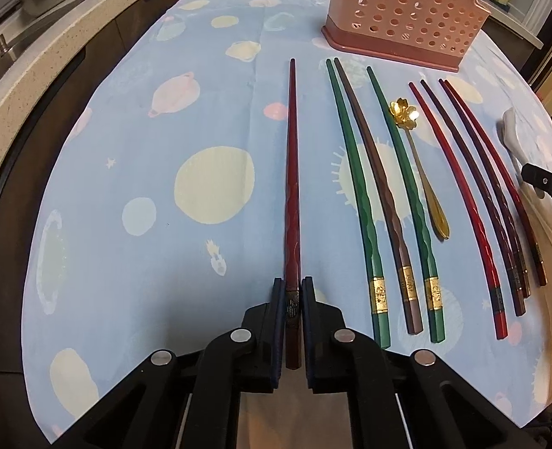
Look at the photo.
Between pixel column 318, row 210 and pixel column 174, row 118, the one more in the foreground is pixel column 318, row 210.
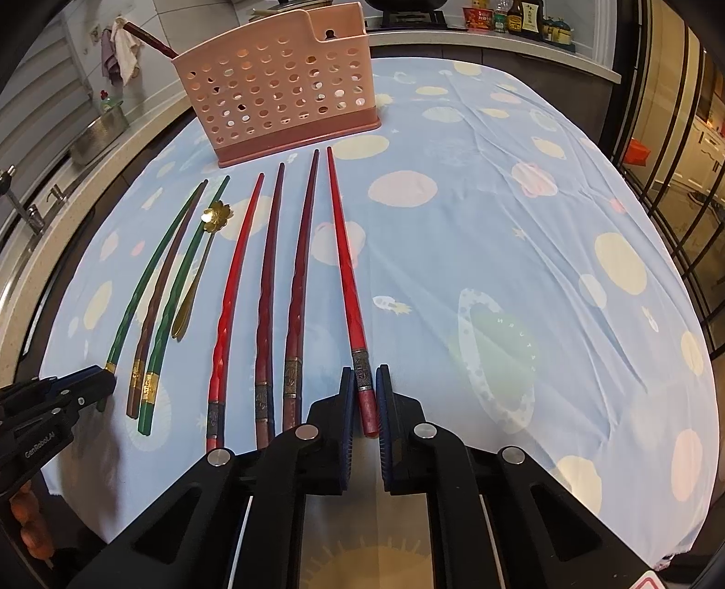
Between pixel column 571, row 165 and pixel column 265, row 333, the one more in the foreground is pixel column 265, row 333.
